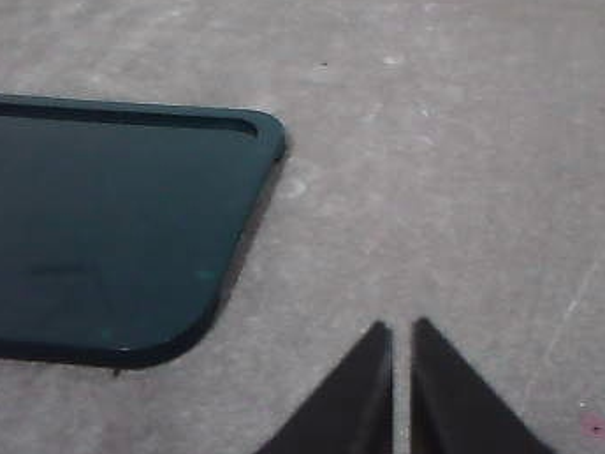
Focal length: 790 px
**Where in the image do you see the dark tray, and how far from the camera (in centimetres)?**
(14, 220), 34.7 centimetres

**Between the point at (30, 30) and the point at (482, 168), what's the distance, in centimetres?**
30.2 centimetres or so.

